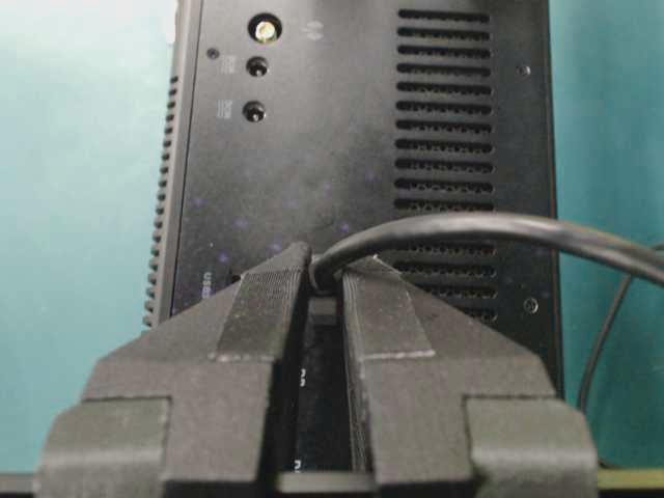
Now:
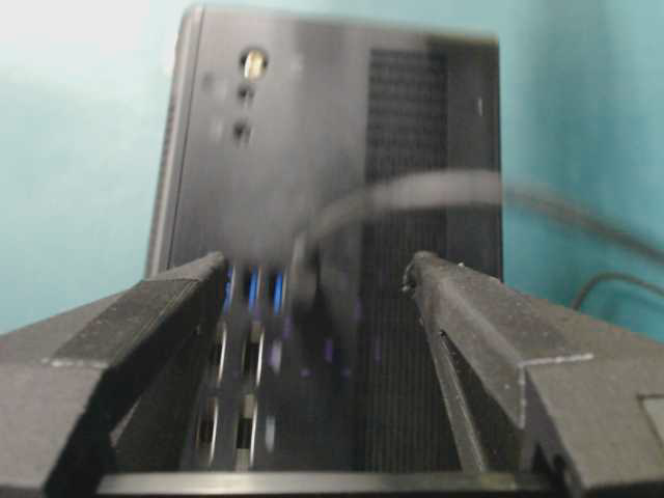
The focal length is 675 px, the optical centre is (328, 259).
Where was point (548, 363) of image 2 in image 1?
on the gripper
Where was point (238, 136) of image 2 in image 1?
[249, 120]
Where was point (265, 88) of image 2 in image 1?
[278, 64]
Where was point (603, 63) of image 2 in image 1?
out of view
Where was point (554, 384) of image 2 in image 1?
on the gripper
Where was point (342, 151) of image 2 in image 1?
[369, 134]
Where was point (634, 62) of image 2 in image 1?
out of view
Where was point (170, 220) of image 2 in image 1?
[176, 221]
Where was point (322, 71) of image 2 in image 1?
[343, 40]
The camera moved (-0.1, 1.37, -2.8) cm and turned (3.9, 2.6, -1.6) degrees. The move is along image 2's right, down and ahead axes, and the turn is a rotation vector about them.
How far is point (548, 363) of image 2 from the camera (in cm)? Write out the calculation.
Same point in image 1: it moves with the camera, so can't triangulate
Depth ~ 8.7 cm
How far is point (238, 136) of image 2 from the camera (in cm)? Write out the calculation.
Same point in image 1: (249, 120)
Lens distortion: small
Without the rotation = (249, 120) rotated by (-3.9, -2.6, 1.6) degrees = (222, 164)
Parallax in y = 164 - 136 = 28 px
Pixels from centre = 164 - 259 = -95 px
Depth = (focal length * move down - pixels from centre * move ahead) / parallax = (675 * 1.37 - (-95) * (-2.8)) / 28 = (924.75 - 266) / 28 = 658.75 / 28 = 23.5 cm
